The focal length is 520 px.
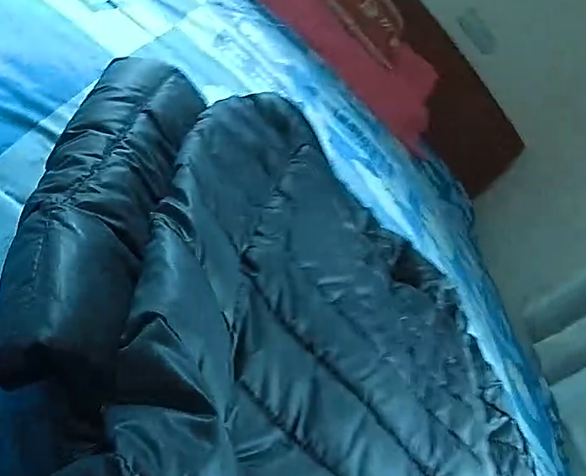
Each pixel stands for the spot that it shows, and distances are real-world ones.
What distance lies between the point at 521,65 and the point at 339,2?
2.966 feet

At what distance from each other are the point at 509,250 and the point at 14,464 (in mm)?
1714

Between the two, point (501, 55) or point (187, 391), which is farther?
point (501, 55)

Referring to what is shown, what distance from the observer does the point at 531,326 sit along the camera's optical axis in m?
1.213

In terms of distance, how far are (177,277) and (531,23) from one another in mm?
2108

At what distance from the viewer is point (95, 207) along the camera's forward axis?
15.1 centimetres

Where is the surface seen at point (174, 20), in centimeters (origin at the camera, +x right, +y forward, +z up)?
(-12.1, 55.2, 25.8)

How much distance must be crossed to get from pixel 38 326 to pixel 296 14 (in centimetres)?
135.8

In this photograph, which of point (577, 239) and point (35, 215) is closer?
point (35, 215)

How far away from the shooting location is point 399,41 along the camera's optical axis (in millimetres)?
1503

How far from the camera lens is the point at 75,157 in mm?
169

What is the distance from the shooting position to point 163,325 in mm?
116

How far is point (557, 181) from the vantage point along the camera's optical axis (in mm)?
1685

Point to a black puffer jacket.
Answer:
[312,280]

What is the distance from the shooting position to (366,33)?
1.420 m

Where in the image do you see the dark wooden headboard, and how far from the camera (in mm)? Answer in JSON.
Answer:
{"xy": [463, 129], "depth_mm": 1895}

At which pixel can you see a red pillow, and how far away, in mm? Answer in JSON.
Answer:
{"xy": [320, 3], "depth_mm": 1365}

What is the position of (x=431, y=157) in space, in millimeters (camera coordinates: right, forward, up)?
(507, 1795, 296)

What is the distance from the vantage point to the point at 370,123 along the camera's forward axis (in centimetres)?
122.3
